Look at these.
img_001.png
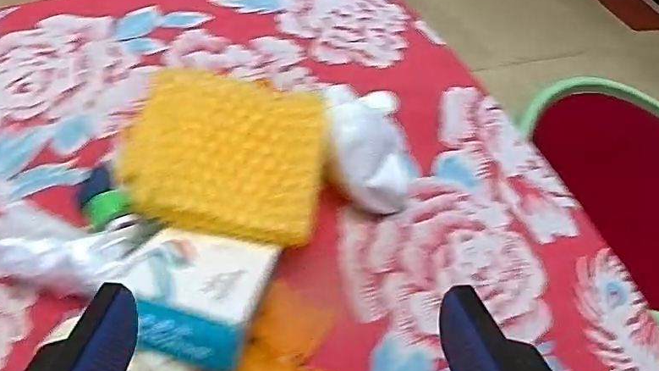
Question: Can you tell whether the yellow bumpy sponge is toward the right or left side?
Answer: left

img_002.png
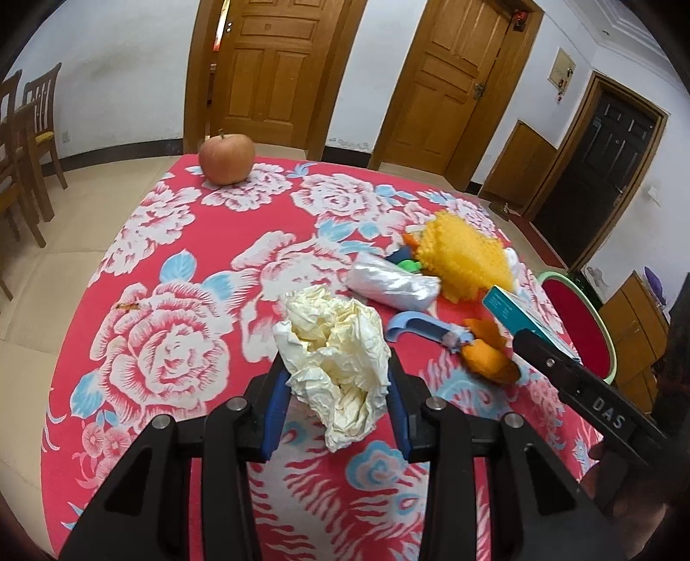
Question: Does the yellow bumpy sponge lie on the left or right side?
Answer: right

